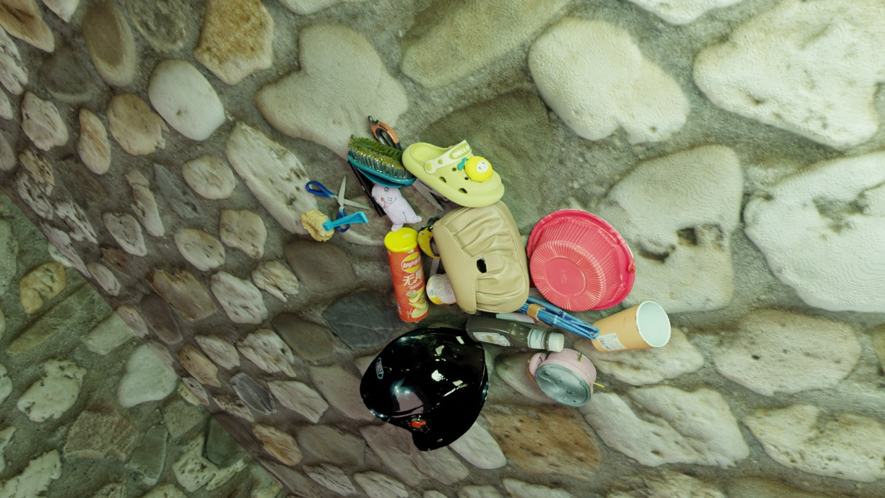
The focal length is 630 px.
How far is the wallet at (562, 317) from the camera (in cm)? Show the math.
Edges: (524, 303), (596, 338)
Actual span parallel to the image plane ≈ 14.2 cm
Span in the image = √((596 − 524)² + (338 − 303)²) = 80 px
Distance = focal length × actual span / span in the image = 630 × 14.2 / 80 = 111.8 cm
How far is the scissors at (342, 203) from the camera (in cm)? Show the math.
Edges: (317, 181), (341, 232)
Actual span parallel to the image plane ≈ 12.2 cm
Span in the image = √((341 − 317)² + (232 − 181)²) = 56 px
Distance = focal length × actual span / span in the image = 630 × 12.2 / 56 = 137.2 cm
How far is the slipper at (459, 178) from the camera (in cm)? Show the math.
Edges: (415, 143), (497, 202)
Actual span parallel to the image plane ≈ 16.9 cm
Span in the image = √((497 − 415)² + (202 − 143)²) = 101 px
Distance = focal length × actual span / span in the image = 630 × 16.9 / 101 = 105.4 cm
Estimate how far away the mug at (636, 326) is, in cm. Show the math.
Edges: (591, 340), (671, 332)
Actual span parallel to the image plane ≈ 13.8 cm
Span in the image = √((671 − 591)² + (340 − 332)²) = 80 px
Distance = focal length × actual span / span in the image = 630 × 13.8 / 80 = 108.7 cm
